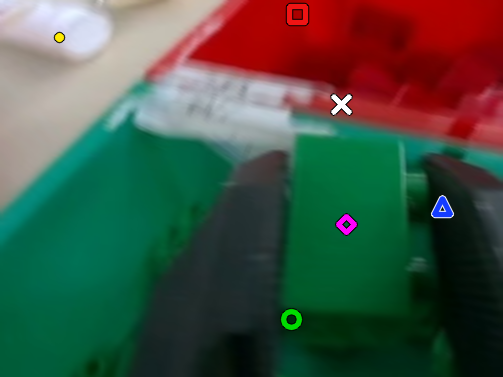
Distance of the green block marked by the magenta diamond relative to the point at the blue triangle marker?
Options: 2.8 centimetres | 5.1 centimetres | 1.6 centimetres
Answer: 1.6 centimetres
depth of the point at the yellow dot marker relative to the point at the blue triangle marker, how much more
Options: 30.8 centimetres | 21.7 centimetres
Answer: 30.8 centimetres
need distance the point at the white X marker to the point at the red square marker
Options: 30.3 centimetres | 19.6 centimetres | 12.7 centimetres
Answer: 12.7 centimetres
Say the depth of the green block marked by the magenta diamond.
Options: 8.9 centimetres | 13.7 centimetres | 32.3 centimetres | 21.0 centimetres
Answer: 8.9 centimetres
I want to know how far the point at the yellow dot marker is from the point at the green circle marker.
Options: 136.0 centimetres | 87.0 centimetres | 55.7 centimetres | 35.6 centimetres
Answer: 35.6 centimetres
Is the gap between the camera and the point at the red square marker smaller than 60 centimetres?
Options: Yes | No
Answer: Yes
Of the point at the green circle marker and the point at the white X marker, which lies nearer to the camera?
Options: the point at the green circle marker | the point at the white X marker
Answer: the point at the green circle marker
